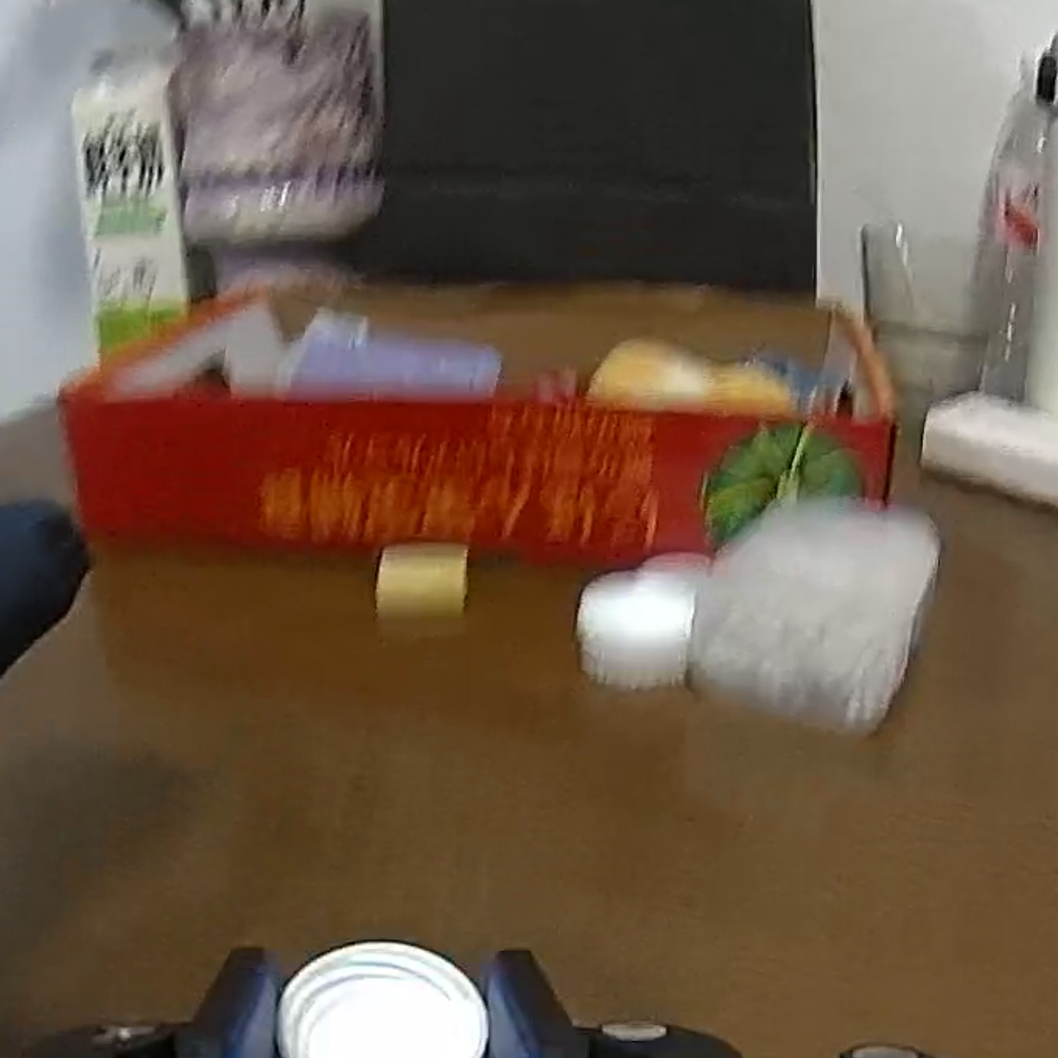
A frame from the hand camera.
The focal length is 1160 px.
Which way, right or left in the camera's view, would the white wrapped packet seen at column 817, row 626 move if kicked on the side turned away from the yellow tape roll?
left
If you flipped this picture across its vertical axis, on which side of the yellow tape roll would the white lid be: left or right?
left
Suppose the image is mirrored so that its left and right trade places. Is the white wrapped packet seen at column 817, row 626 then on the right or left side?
left
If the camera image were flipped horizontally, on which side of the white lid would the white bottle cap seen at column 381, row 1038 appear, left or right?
right
